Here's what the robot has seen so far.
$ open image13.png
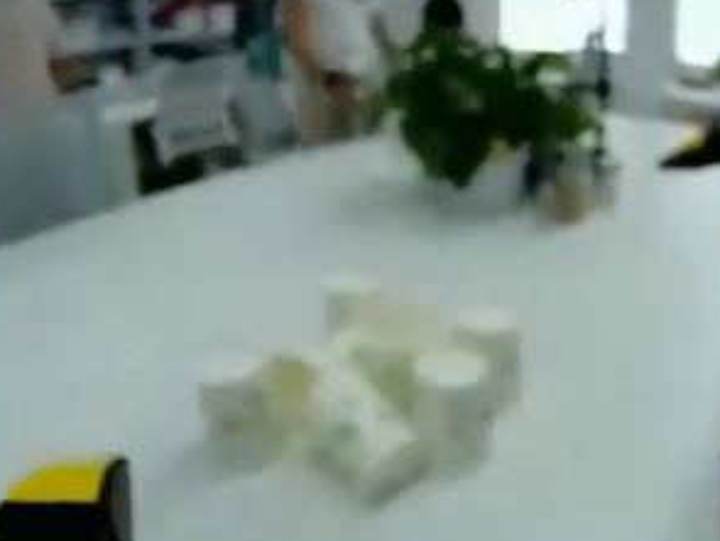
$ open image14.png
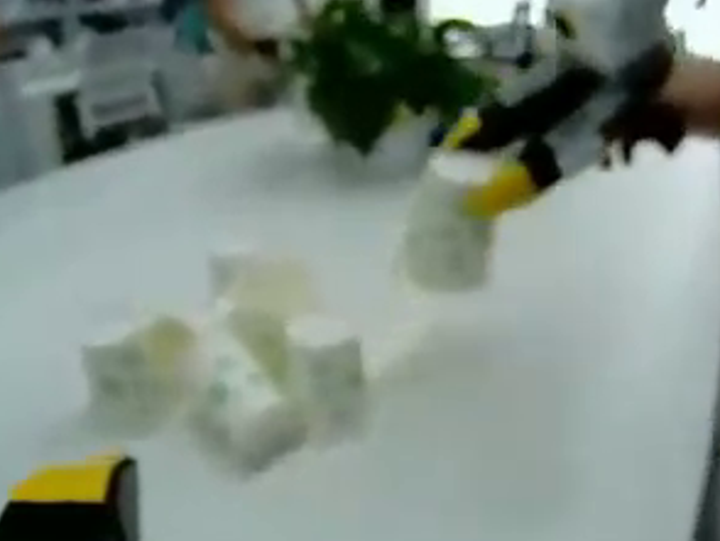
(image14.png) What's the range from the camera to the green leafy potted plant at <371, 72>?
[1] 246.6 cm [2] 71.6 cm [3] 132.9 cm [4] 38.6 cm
[2] 71.6 cm
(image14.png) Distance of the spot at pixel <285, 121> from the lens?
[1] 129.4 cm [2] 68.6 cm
[1] 129.4 cm
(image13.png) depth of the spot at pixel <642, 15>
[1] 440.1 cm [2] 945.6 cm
[1] 440.1 cm
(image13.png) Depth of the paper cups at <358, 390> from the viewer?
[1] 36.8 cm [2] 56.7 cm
[1] 36.8 cm
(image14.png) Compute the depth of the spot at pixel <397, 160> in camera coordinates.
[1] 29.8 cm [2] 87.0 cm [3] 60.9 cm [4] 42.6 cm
[2] 87.0 cm
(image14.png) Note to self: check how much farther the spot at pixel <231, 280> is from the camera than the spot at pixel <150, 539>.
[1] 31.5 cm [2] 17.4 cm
[2] 17.4 cm
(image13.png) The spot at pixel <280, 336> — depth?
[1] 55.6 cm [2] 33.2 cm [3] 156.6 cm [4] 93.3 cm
[1] 55.6 cm
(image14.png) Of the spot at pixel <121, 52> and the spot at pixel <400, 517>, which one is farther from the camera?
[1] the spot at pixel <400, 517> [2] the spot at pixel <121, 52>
[2] the spot at pixel <121, 52>
